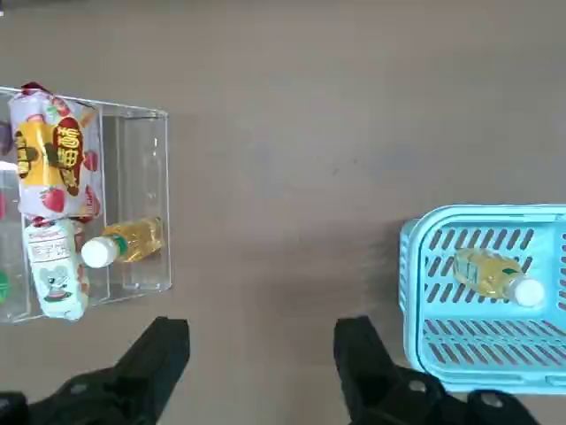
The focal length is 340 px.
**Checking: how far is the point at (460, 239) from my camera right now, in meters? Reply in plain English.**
Maybe 0.588 m.

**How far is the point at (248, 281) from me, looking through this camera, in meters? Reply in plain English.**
I'd say 0.615 m.

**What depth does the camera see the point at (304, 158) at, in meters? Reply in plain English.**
Depth: 0.590 m.

